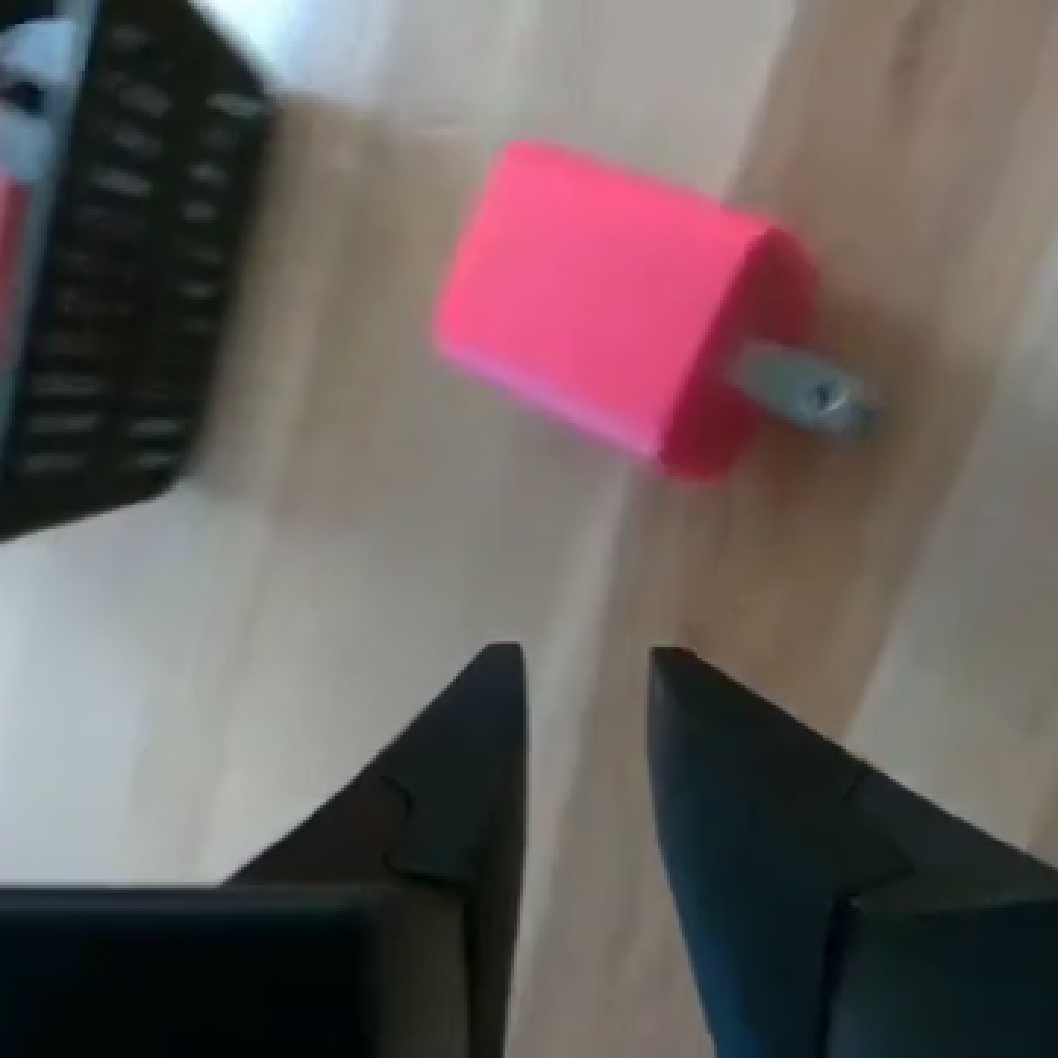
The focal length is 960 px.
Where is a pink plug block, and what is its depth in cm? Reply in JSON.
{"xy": [618, 283], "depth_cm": 11.8}
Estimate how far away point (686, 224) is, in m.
0.114
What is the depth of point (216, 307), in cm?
19.4
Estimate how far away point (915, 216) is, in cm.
13.0
